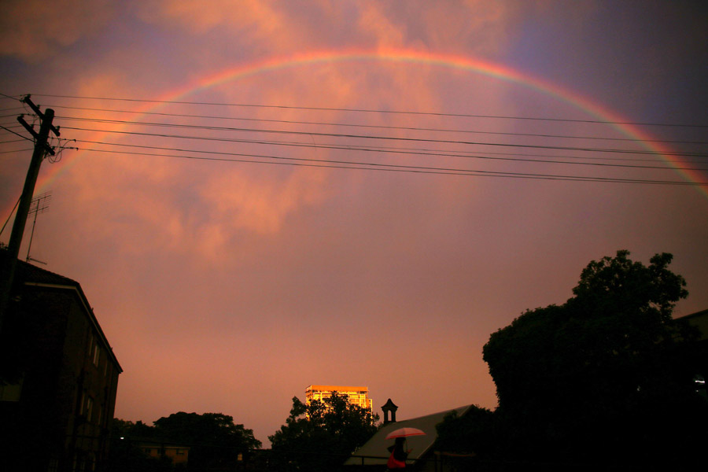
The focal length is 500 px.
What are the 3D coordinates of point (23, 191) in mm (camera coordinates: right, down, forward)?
(-8768, -1181, 13383)

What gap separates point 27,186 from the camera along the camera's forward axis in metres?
13.5

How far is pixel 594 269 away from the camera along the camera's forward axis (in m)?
25.7

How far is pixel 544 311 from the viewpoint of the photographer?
2572 centimetres

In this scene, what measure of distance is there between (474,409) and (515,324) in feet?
16.4

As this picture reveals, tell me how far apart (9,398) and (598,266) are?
27644 millimetres

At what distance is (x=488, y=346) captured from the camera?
28078 mm

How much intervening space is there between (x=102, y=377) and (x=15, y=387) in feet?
39.4

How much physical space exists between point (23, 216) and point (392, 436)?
11.0 m

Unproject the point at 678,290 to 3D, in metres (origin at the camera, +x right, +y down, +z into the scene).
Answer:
(15.05, 2.54, 23.36)

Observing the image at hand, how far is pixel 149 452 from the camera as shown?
67875 mm

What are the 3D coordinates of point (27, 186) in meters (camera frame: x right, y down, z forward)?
(-8.75, -1.32, 13.48)

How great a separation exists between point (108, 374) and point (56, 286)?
15500 mm

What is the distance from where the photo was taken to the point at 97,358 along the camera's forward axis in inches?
1182

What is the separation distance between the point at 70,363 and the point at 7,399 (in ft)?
9.21

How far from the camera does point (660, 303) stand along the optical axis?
76.8ft

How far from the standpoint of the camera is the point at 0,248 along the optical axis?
14.6 meters

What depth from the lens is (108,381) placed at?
3578 cm
